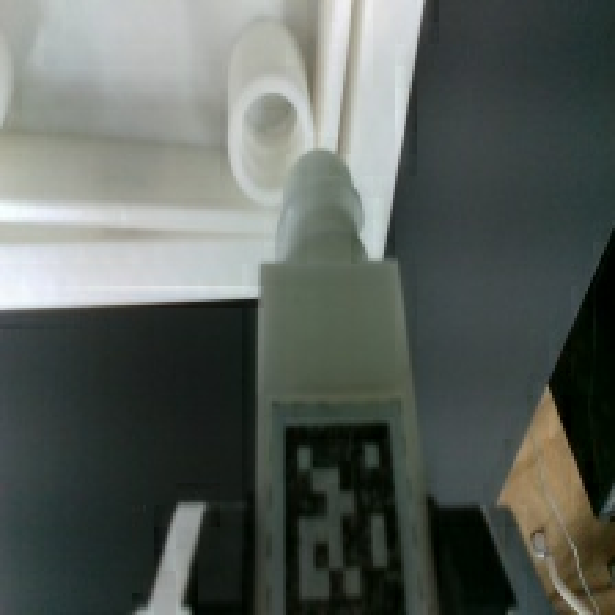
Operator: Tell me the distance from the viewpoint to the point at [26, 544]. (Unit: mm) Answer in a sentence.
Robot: The depth is 306 mm.
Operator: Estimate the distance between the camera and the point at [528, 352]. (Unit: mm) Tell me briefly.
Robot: 288 mm or so.
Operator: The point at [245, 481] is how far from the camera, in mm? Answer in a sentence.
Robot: It's about 309 mm away.
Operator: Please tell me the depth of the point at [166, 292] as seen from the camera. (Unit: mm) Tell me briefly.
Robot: Roughly 191 mm.
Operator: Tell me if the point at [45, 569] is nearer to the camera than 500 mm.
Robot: yes
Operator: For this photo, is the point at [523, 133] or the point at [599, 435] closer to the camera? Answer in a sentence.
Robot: The nearer one is the point at [523, 133].
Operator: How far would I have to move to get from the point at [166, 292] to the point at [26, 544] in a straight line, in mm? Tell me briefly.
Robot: approx 205 mm
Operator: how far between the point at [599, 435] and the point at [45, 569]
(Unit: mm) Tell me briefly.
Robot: Close to 1149 mm.
